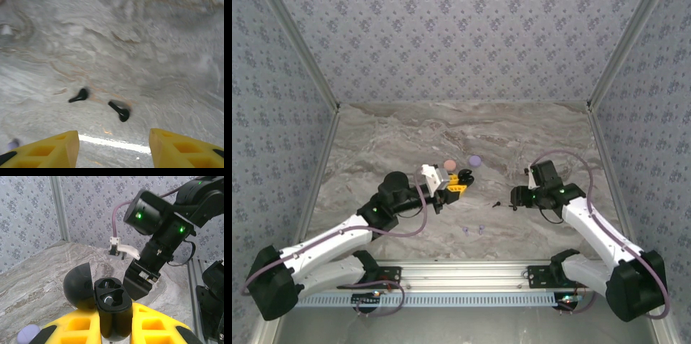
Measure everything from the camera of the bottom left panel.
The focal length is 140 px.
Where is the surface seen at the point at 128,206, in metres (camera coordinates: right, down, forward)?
(0.069, -0.261, 0.664)

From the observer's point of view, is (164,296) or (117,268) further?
(117,268)

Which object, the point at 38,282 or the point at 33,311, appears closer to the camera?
the point at 33,311

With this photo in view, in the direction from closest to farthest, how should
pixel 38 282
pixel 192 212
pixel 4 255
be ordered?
1. pixel 192 212
2. pixel 38 282
3. pixel 4 255

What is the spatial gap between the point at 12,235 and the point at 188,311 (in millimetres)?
736

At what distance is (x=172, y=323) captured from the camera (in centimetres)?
6.4

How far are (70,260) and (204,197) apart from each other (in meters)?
0.56

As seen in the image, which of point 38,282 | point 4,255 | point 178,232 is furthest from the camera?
point 4,255

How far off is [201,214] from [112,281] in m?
0.21

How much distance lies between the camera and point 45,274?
550mm

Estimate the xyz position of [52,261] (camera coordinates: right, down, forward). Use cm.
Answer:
(-28.2, 0.8, 62.8)

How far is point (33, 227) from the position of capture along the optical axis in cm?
67.6

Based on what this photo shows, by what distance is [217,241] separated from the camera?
1.945 feet

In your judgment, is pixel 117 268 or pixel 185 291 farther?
pixel 117 268

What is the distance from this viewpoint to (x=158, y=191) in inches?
23.12

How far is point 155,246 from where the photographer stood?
0.895 ft

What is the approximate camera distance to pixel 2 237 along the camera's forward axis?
21.77 inches

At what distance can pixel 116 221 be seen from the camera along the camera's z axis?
28.45 inches

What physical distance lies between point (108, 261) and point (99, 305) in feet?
1.84

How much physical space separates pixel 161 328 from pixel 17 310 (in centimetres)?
47.0

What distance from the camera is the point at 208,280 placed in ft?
1.16

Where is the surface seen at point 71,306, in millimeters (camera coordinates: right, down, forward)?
(-128, 141, 418)

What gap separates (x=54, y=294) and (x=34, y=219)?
42.6 centimetres
